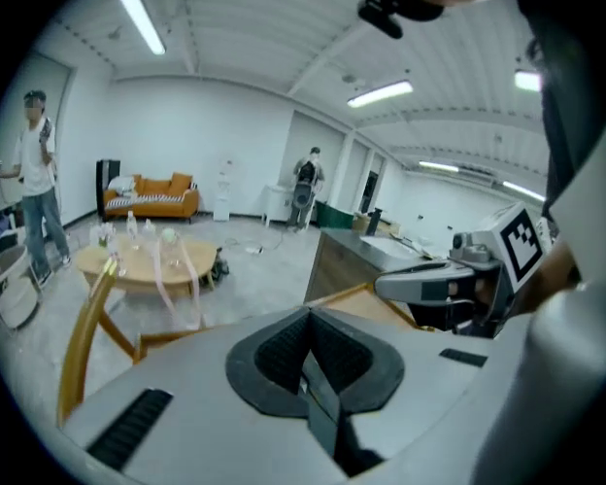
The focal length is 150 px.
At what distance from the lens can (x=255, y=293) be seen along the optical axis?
122.9 cm

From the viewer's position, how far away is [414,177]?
397.4 centimetres

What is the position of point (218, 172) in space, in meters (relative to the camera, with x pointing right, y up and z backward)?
(-1.498, 1.231, -2.250)

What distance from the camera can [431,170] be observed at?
3438 millimetres

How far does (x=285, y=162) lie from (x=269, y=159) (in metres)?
0.369

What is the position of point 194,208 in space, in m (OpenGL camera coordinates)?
(-1.973, 0.605, -2.291)

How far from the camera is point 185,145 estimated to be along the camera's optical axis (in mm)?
1923

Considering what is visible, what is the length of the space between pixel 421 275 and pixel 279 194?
9.120 ft

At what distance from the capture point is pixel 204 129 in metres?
1.938

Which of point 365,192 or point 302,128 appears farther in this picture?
point 365,192

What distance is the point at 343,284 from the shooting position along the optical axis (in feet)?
2.132

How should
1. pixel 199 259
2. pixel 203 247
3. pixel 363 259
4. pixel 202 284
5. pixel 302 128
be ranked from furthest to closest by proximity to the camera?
1. pixel 302 128
2. pixel 202 284
3. pixel 203 247
4. pixel 199 259
5. pixel 363 259

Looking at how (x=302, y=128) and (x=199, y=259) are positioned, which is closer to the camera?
(x=199, y=259)

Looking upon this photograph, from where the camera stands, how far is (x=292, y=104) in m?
2.307

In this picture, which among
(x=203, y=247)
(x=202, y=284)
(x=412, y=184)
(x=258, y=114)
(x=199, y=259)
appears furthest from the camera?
(x=412, y=184)

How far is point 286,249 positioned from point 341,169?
8.754ft

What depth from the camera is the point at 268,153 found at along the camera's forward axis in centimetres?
262.0

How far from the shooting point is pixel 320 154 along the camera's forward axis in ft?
10.333

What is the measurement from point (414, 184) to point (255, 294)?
5570 mm

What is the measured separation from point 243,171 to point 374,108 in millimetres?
2902

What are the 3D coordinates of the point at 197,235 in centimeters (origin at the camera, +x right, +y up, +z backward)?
(-149.6, 8.7, -183.3)

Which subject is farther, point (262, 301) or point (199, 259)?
point (262, 301)

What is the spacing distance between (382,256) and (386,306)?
24.2 centimetres
